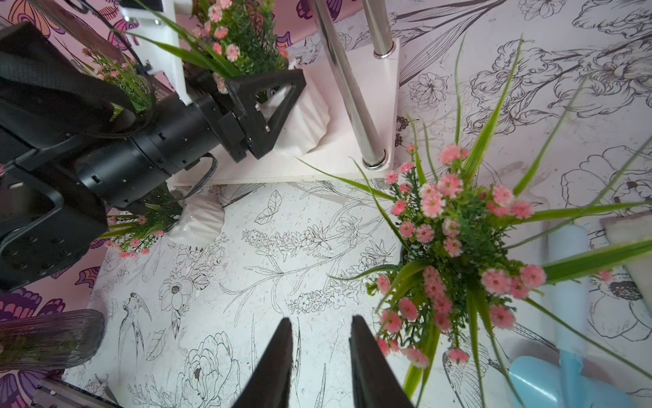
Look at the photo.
Input: Left/right offset of the white pot at column 198, row 228 with respect to the end effector?
Output: 21.8cm left
Input: Left/right offset of the metal leg at column 374, row 155 with respect to the end effector?
Output: 5.9cm right
Input: What forward distance along the gripper's pointing direction separates the fingertips from the metal leg at column 374, row 155?
Output: 18.4cm
Input: What is the projected distance from the fingertips to the white pot at column 198, row 228 along the approach direction?
Output: 27.8cm
Input: In the eye-in-hand camera, how far vertically is the metal leg at column 374, row 155 from the gripper's approach line?
Output: 1.6cm up
